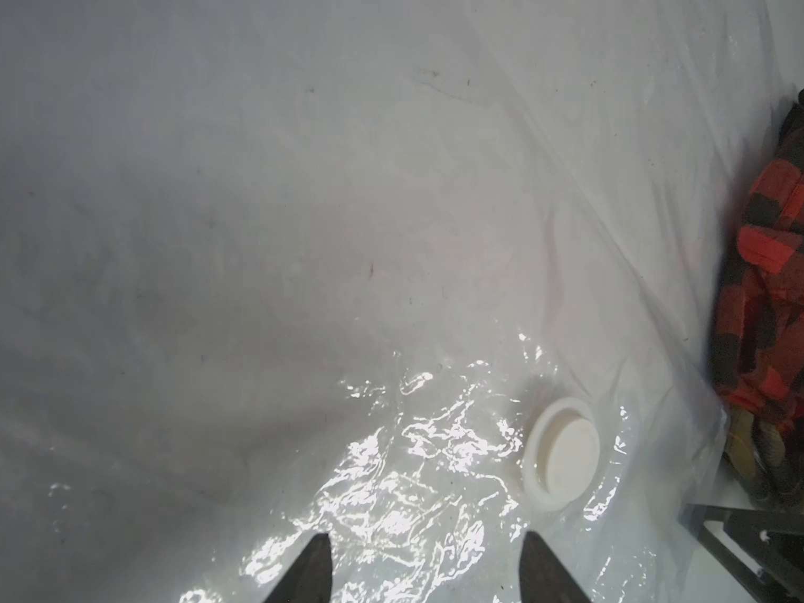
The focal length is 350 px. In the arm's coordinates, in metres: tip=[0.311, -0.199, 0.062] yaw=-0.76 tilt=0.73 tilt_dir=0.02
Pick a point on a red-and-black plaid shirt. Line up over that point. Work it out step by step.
Red-and-black plaid shirt: at (803, 284)
Where the gripper would land: (331, 475)
Gap right in the picture ~ 0.328 m
Gap up in the picture ~ 0.081 m
Picture right, in the arm's axes = (cos(yaw), sin(yaw)) = (cos(-0.76), sin(-0.76)) = (0.725, -0.689)
Picture up, in the arm's axes = (-sin(yaw), cos(yaw)) = (0.689, 0.725)
Move = gap right * picture right + gap up * picture up = 0.328 * (0.725, -0.689) + 0.081 * (0.689, 0.725) = (0.294, -0.167) m
Target = tip + move = (0.311, -0.199) + (0.294, -0.167) = (0.605, -0.366) m
Distance to move = sqrt(0.294**2 + (-0.167)**2) = 0.338 m
Lined up before moving (within 0.02 m)? 0.338 >= 0.02, so no
